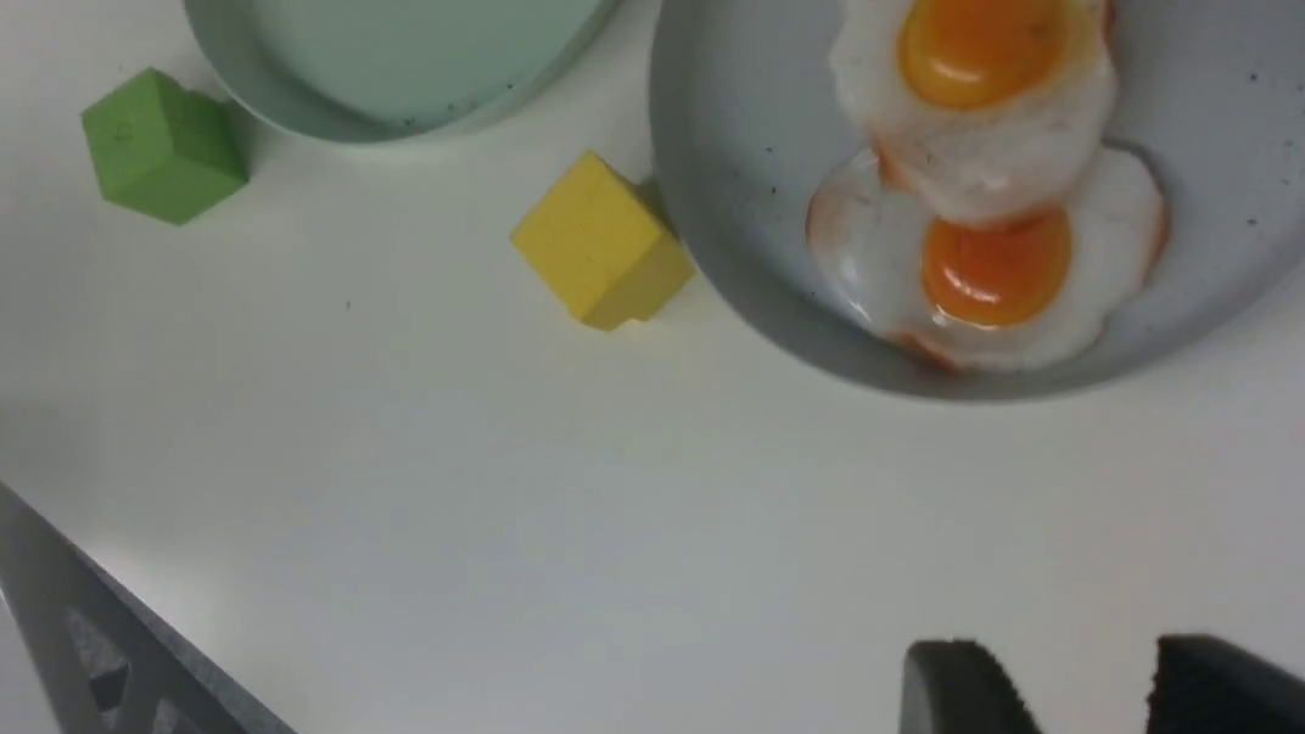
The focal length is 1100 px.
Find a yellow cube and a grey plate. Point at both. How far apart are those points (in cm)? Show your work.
Yellow cube: at (600, 247), depth ≈ 31.0 cm
Grey plate: at (1250, 107), depth ≈ 27.9 cm
Offset in the image plane ≈ 16.7 cm
Depth offset = 31.0 - 27.9 = 3.1 cm
Total distance = sqrt(offset in the image plane^2 + depth offset^2) = sqrt(16.7^2 + 3.1^2) = 17.0 cm
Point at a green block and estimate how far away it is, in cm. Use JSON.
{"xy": [157, 125], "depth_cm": 37.6}
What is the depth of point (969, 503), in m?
0.301
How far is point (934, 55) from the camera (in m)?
0.286
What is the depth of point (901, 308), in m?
0.304
